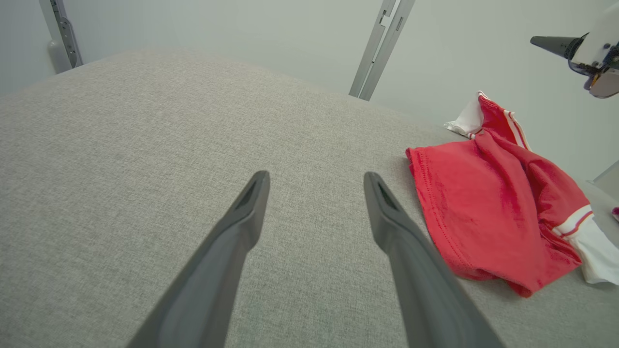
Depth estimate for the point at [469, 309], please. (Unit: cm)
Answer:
approx. 5.4 centimetres
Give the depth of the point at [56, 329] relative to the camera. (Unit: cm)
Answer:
approx. 12.5 centimetres
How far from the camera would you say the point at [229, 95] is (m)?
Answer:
approx. 0.331 metres
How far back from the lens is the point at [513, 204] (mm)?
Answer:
approx. 252 millimetres
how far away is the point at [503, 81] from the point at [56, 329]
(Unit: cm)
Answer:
approx. 99.3 centimetres
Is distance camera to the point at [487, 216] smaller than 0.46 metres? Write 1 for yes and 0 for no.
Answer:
1
